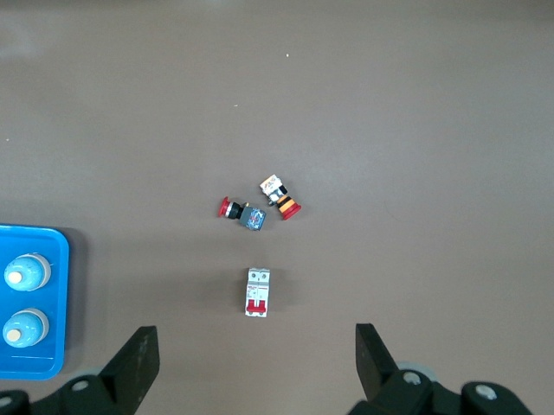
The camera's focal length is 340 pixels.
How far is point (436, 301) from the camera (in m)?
0.616
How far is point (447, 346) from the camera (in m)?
0.620
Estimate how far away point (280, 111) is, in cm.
59.7
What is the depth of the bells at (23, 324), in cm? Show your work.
Actual span ≈ 6.4 cm
Edge pixels: (19, 311), (31, 346)
Span in pixels = √((31 − 19)² + (346 − 311)²) = 37 px
Distance from the camera = focal length × actual span / span in pixels = 340 × 6.4 / 37 = 58.8 cm
